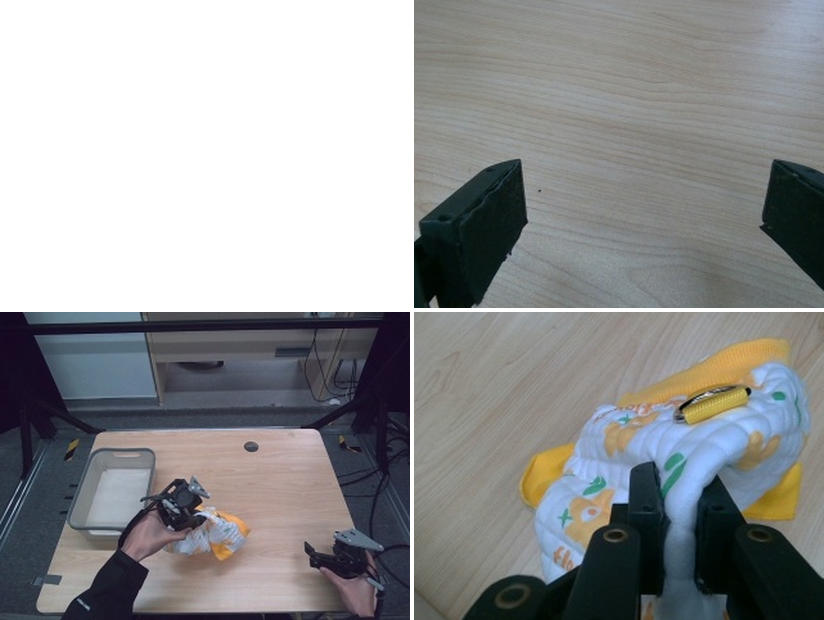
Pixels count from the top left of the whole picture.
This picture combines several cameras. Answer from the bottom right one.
Prompt: Range to the point at x=599, y=567? Round it.
Response: 6 centimetres

Prompt: I want to know how far the small yellow clip at pixel x=714, y=405 is from the camera. Round it.
Response: 10 centimetres

Prompt: How much distance separates the camera from the point at x=417, y=328? Round it.
Response: 31 centimetres

Prompt: camera to the cloth at pixel x=637, y=442 distance pls
Round it.
Response: 12 centimetres

Prompt: what is distance of the point at x=445, y=551 to the camera
Round it.
Response: 26 centimetres

Prompt: What's the distance from my viewpoint to the point at x=663, y=319? Round it.
Response: 29 centimetres

Prompt: distance camera the point at x=726, y=455
Round it.
Response: 9 centimetres

